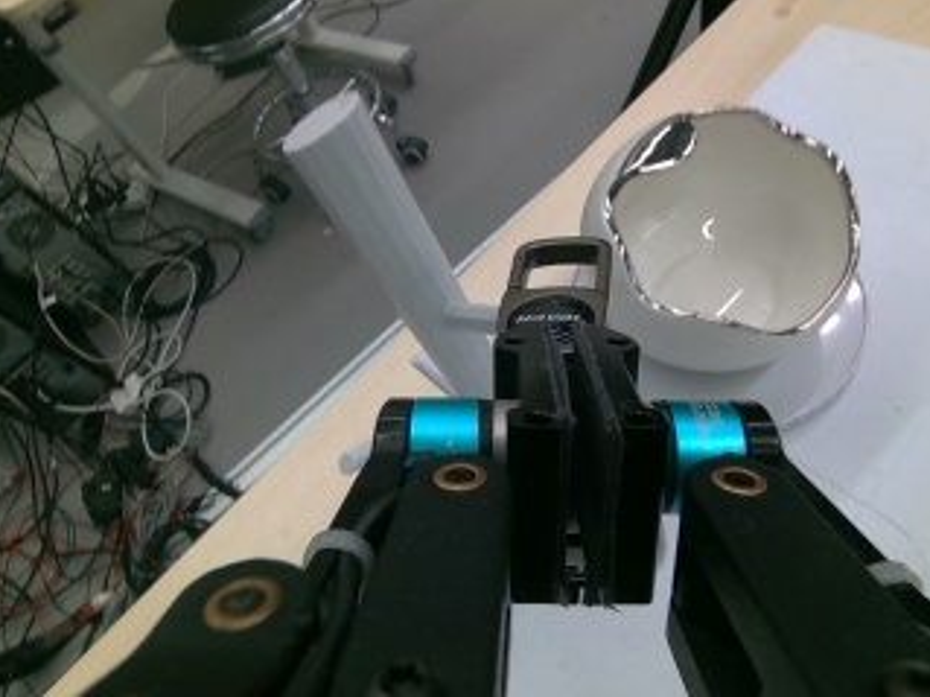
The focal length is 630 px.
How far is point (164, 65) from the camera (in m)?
2.094
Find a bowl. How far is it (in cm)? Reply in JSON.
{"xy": [718, 208], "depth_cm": 33.5}
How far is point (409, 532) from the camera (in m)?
0.064
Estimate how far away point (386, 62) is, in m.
1.670
